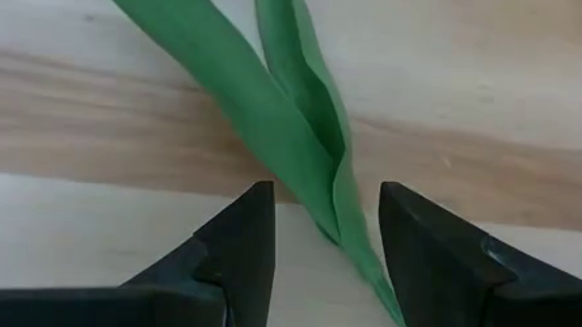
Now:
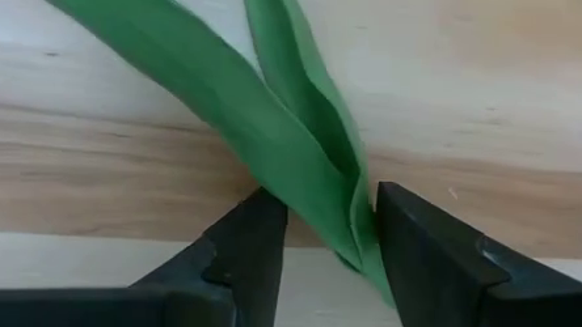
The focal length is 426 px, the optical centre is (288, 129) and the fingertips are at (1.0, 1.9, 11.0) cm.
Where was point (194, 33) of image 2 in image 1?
[205, 13]
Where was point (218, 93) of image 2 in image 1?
[222, 69]
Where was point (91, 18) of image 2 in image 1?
out of view
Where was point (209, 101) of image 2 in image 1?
[214, 75]
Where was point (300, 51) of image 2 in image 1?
[300, 35]
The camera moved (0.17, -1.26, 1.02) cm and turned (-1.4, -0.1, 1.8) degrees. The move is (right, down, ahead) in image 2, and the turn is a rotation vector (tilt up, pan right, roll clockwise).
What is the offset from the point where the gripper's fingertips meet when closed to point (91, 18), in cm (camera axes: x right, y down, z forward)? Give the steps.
Match in image 1: out of view, so can't triangulate
Estimated depth ≈ 9.4 cm
Right of the camera = (x - centre x) · depth / focal length = (91 - 288) · 9.4 / 426 = -4.3 cm
Down from the camera = (y - centre y) · depth / focal length = (18 - 129) · 9.4 / 426 = -2.4 cm
Offset = (right, down, depth) - fingertips = (-4.3, -2.4, 9.4) - (1.0, 1.9, 11.0) = (-5.3, -4.3, -1.6) cm
Between the fingers? no
